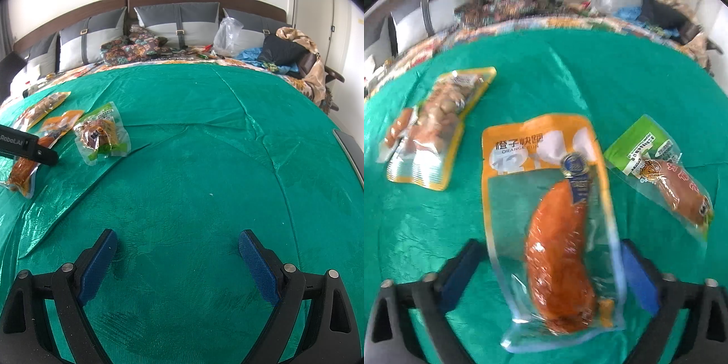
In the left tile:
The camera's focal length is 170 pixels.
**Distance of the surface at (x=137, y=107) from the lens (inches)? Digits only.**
9.3

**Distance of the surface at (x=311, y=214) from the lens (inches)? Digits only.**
5.1

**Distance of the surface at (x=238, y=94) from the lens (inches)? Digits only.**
11.0

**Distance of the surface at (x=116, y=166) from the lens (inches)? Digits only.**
6.3

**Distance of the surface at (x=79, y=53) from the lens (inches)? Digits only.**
32.5

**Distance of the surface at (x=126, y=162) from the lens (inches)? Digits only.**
6.5

